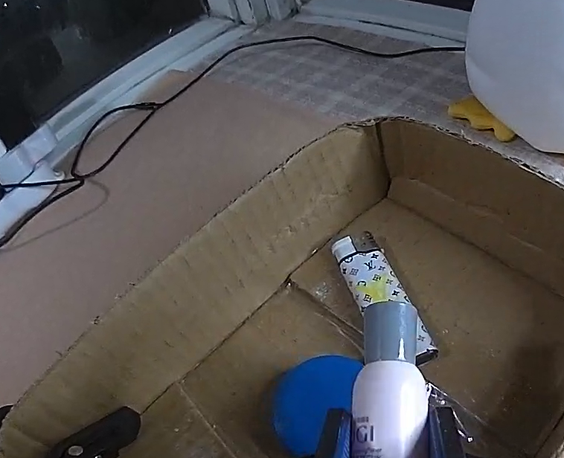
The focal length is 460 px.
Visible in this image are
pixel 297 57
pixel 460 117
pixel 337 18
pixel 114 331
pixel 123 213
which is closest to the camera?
pixel 114 331

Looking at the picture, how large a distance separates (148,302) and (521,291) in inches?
7.07

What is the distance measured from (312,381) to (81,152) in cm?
39.1

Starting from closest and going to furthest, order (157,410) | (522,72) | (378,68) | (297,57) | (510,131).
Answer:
(157,410), (522,72), (510,131), (378,68), (297,57)

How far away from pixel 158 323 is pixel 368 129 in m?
0.146

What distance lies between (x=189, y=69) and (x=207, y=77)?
5.1 centimetres

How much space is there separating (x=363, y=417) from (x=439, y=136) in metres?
0.157

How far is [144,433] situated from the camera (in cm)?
21.3

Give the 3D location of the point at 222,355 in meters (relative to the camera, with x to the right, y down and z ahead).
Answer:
(-0.033, 0.065, 0.233)

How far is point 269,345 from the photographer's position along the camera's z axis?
0.750 ft

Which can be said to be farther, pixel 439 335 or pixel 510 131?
pixel 510 131

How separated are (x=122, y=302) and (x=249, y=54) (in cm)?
39.1

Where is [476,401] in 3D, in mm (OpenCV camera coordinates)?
(81, 73, 172)

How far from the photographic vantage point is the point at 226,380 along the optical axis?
8.74 inches

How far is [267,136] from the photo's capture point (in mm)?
368

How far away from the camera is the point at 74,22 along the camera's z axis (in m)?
0.480

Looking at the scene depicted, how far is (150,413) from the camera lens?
220 millimetres

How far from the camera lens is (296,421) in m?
0.181

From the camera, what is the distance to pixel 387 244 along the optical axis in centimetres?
24.7

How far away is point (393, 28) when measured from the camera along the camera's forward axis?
462 mm

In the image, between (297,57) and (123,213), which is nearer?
(123,213)

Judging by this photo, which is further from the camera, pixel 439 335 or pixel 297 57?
pixel 297 57

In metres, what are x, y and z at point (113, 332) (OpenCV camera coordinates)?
(-0.079, 0.044, 0.199)
